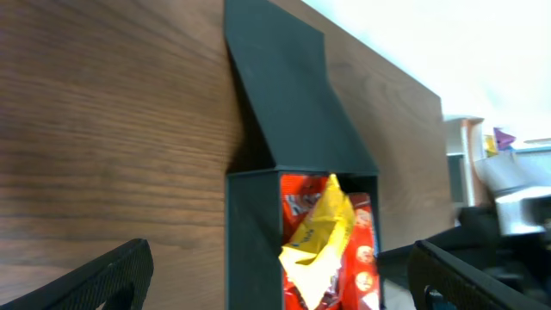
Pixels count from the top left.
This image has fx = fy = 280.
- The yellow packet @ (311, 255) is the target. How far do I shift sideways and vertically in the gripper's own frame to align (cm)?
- Move the gripper 2.9 cm to the right and 11.1 cm down.
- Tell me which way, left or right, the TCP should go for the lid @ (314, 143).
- Confirmed: right.
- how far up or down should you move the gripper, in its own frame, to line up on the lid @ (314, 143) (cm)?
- For the arm to point straight at the lid @ (314, 143), its up/down shift in the tool frame is 5.5 cm down.
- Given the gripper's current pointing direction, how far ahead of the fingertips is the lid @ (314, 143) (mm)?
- The lid @ (314, 143) is 219 mm ahead.
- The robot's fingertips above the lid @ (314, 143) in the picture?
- No.
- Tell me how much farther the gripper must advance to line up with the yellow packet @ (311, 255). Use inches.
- 4.3 in ahead.
